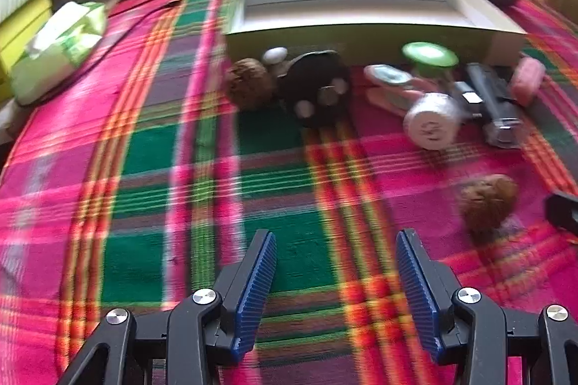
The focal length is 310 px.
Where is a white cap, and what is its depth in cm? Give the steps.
Location: (433, 119)
Edge pixels: (415, 103), (453, 141)
Size in the image = √((453 − 415)² + (141 − 103)²) = 54 px
Physical size ≈ 2.9 cm
Depth = focal length × physical size ÷ size in the image = 310 × 2.9 ÷ 54 = 16.6 cm
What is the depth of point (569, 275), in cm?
10.9
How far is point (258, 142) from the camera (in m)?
0.162
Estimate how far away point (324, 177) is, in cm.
14.8
